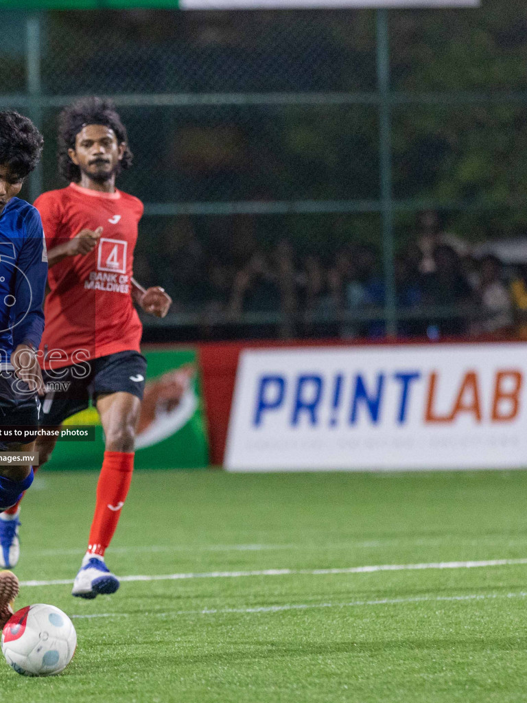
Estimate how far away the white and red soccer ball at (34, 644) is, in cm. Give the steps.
Endpoints: (1, 639), (76, 639)
Real span ≈ 26.2 cm
Span in the image = 76 - 1 = 75 px
Focal length ≈ 2720 px
Distance = focal length × real span / span in the image = 2720 × 26.2 / 75 = 950.2 cm
